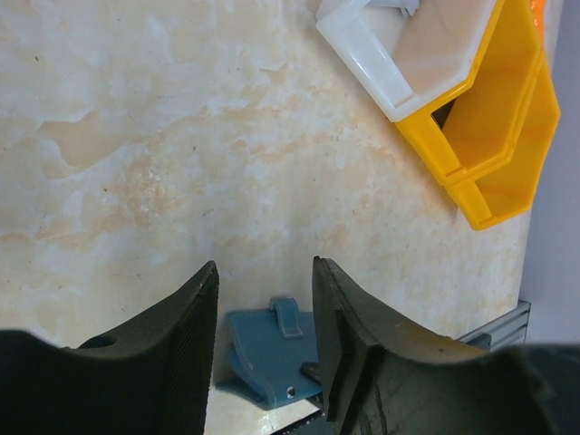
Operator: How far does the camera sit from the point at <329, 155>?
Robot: Roughly 34.5 cm from the viewpoint.
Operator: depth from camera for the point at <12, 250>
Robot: Depth: 19.2 cm.
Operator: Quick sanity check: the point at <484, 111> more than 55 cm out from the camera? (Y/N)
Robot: N
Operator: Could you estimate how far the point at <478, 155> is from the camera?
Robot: Somewhere near 41.6 cm.
